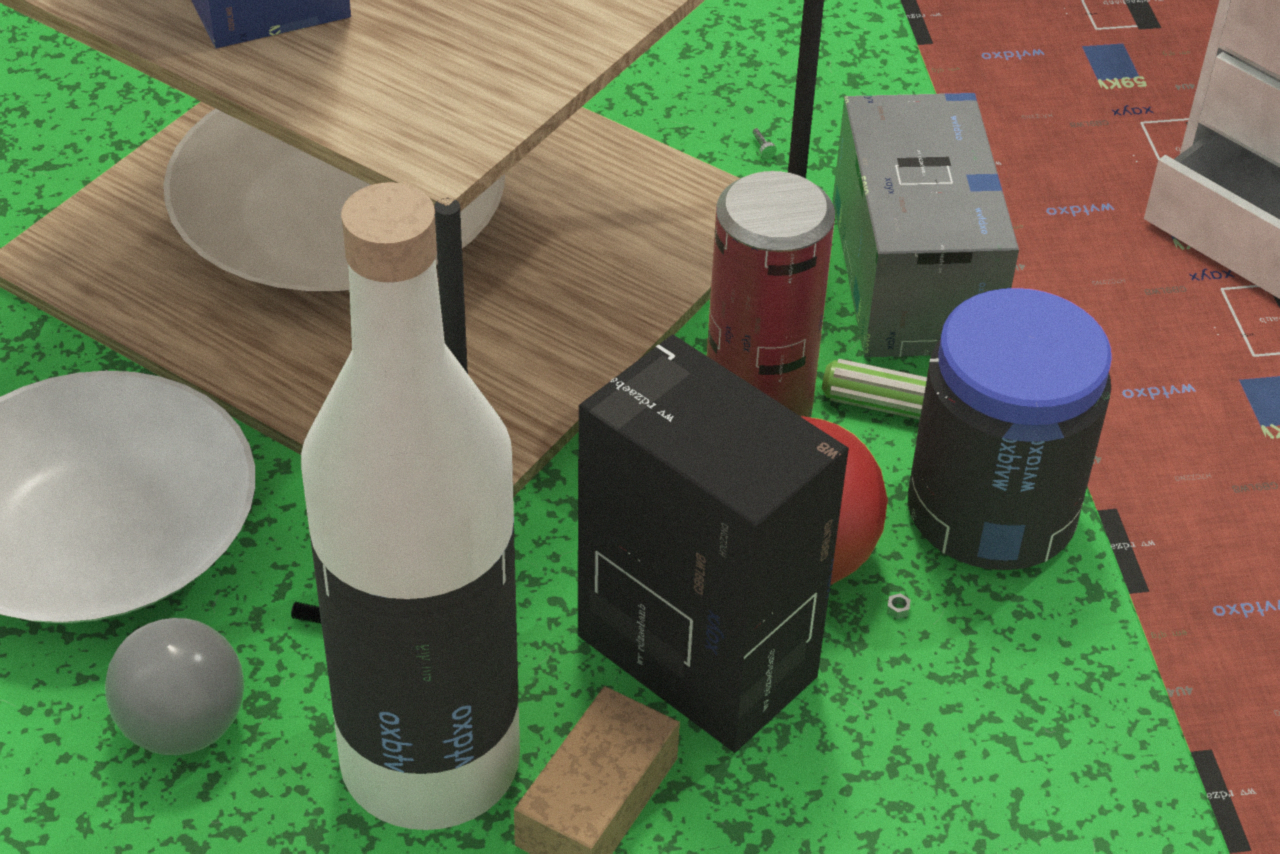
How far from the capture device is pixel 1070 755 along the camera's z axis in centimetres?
93.5

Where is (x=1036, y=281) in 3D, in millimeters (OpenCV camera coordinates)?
(427, -157, 2358)

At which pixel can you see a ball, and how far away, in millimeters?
[174,686], 886 millimeters

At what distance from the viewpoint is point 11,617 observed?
3.190ft

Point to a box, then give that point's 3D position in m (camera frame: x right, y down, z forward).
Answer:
(918, 216), at (0.136, -0.102, 1.066)

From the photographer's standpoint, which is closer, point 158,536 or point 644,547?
point 644,547

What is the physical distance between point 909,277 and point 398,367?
389 millimetres

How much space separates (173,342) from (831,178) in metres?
0.366

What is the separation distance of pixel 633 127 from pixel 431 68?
0.314 meters

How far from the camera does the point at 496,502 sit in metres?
0.784

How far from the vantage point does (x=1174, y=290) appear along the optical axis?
7.721ft

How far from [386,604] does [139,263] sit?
15.51 inches

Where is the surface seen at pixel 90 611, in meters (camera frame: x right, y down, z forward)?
(-0.241, 0.081, 0.960)

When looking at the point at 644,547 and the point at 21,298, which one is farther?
the point at 21,298

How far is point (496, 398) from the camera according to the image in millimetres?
1061

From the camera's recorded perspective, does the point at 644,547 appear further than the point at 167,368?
No

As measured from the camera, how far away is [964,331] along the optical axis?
3.125ft

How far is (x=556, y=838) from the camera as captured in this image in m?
0.874

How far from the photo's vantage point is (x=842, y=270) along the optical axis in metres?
1.144
